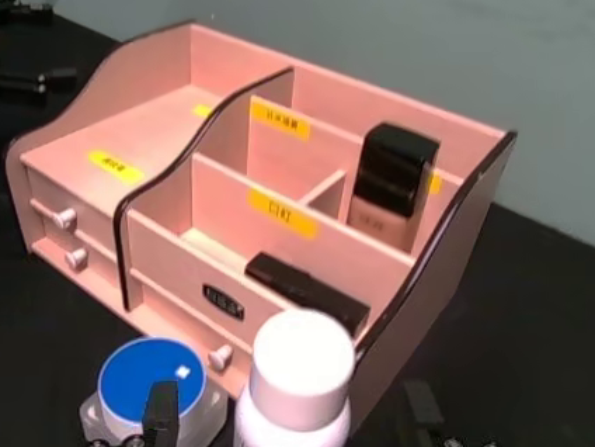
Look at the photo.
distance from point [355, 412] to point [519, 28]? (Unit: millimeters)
About 347 mm apart.

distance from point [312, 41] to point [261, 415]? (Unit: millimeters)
About 478 mm apart.

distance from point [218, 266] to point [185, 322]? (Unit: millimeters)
About 75 mm apart.

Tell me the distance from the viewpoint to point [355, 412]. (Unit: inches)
11.8 in, roughly.

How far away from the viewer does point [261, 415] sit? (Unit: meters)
Roughly 0.191 m from the viewpoint.

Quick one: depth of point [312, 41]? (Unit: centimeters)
Close to 59.1 cm.

